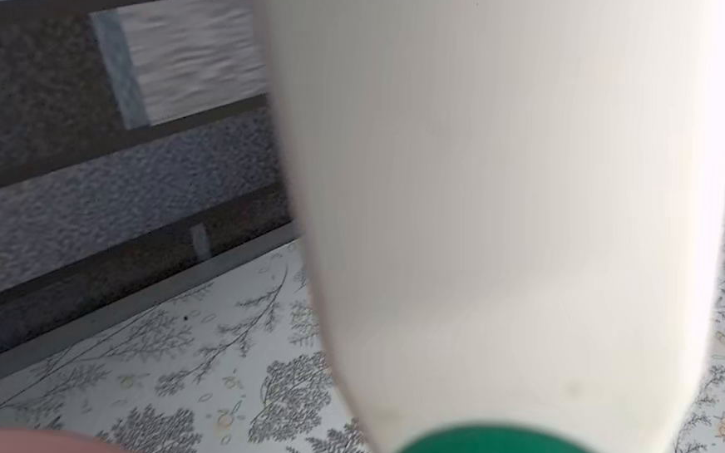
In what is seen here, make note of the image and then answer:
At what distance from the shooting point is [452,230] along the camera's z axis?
0.154 ft

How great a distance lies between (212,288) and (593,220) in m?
0.468

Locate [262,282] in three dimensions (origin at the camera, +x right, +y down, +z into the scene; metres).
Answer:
(-0.074, 0.042, 0.494)

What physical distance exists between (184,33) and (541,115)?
41.4cm

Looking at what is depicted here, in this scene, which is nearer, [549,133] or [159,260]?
[549,133]

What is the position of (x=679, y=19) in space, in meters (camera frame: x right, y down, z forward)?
(0.024, -0.015, 0.038)

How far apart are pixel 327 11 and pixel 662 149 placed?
2.8 cm

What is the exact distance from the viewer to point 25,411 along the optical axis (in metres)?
0.426

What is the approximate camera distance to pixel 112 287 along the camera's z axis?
0.504m

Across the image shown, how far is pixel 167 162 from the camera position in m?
0.470

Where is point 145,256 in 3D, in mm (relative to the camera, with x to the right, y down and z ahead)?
(-162, 22, 505)

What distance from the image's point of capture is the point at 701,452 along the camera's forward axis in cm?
38.2

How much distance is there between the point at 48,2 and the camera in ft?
1.218

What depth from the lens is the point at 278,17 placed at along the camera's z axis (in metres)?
0.048

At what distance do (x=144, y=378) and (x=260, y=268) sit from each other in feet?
0.370

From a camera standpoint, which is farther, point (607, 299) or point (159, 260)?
point (159, 260)

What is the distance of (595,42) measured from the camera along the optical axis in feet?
0.131

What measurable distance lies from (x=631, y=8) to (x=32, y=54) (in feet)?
1.323

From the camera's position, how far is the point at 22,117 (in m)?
0.399

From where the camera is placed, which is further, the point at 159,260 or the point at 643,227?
the point at 159,260

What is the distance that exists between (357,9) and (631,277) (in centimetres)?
3.0
